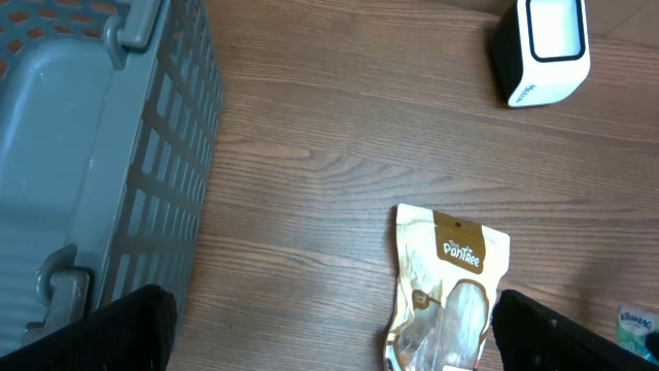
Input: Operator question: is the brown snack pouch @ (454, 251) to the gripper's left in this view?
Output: No.
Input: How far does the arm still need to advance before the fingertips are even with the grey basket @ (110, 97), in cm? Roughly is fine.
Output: 9 centimeters.
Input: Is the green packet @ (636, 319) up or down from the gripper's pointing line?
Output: Down.
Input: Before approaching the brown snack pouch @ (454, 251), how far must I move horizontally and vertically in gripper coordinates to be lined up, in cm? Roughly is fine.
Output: 14 centimeters to the right and 16 centimeters down.
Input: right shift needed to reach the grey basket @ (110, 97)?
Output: No.
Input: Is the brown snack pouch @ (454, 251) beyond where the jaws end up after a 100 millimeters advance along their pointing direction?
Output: Yes.
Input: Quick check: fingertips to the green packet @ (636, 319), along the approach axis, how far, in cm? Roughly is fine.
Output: 19 centimeters.
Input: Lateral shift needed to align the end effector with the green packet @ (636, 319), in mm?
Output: 336 millimeters to the right.
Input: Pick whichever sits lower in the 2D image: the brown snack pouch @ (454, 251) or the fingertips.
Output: The fingertips.
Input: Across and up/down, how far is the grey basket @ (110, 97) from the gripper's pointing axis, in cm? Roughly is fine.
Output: 10 centimeters to the left and 4 centimeters up.
